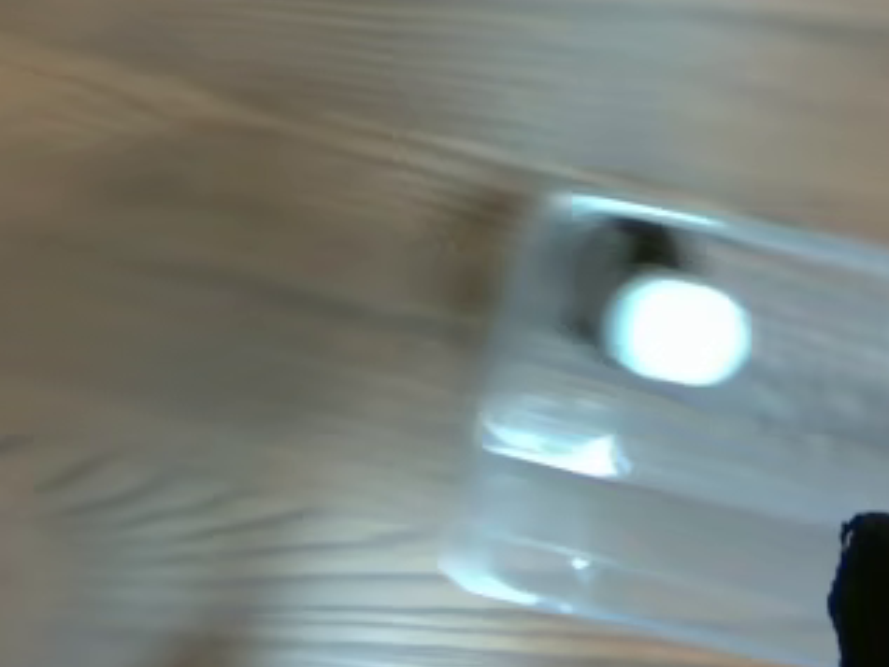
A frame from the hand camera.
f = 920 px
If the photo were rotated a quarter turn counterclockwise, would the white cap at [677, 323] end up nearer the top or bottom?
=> Top.
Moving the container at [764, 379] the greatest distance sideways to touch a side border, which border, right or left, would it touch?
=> Left.
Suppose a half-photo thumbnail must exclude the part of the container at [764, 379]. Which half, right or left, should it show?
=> Left.
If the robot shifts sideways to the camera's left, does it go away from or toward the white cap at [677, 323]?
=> Away from.
